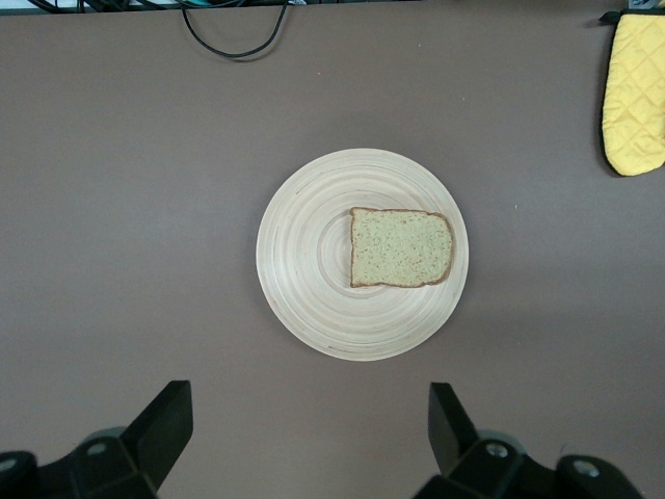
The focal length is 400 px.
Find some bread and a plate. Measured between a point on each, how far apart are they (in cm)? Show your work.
Bread: pixel (402, 248), depth ≈ 57.3 cm
Plate: pixel (375, 322), depth ≈ 59.6 cm
Gap across the image ≈ 11.5 cm
Depth gap = 59.6 − 57.3 = 2.3 cm
Straight-line distance = √(gap across the image² + depth gap²) = √(11.5² + 2.3²) = 11.7 cm
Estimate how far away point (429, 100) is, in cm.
60.3
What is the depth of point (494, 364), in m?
0.614
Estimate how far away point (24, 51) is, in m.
0.612
